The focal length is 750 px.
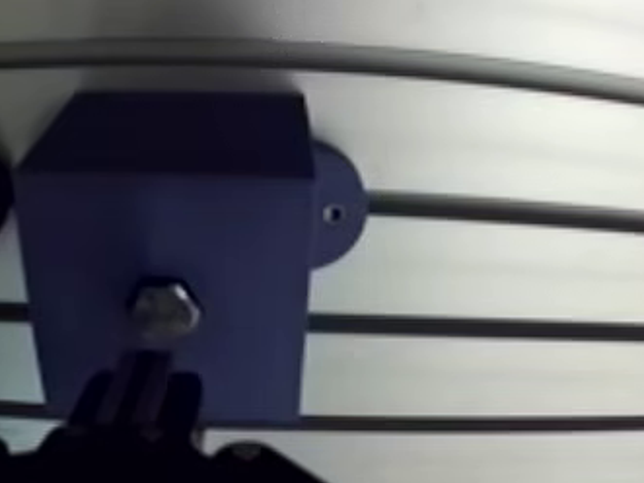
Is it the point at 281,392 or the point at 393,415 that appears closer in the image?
the point at 281,392

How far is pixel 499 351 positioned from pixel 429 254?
0.06m

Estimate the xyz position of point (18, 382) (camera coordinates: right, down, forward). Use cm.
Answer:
(-12.4, 5.6, 28.3)

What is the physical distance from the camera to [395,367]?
0.29 m

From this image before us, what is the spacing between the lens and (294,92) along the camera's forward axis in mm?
236

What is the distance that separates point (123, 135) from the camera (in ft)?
0.65

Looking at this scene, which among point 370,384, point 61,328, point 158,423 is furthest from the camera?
point 370,384

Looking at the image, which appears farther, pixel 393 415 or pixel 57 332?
pixel 393 415

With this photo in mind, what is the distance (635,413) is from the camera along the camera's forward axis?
0.31 m

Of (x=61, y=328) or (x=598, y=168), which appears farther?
(x=598, y=168)

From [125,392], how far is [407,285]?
14.3 cm

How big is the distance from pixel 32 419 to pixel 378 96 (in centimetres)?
19.3

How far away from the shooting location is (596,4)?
0.744 ft

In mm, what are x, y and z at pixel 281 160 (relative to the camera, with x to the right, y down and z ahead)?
(-10, -20, 185)

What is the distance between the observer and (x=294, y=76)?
0.23 meters

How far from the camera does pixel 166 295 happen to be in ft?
0.60

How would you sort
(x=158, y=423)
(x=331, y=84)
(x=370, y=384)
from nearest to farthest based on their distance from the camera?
(x=158, y=423) → (x=331, y=84) → (x=370, y=384)

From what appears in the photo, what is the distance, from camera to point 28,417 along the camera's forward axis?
29.1 cm

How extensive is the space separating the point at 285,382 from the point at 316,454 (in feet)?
0.40

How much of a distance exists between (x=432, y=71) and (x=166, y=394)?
0.14 meters

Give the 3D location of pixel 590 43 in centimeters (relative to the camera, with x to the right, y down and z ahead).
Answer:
(9.0, -6.7, 23.2)

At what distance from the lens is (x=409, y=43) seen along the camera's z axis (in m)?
0.23

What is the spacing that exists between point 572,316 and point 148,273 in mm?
176
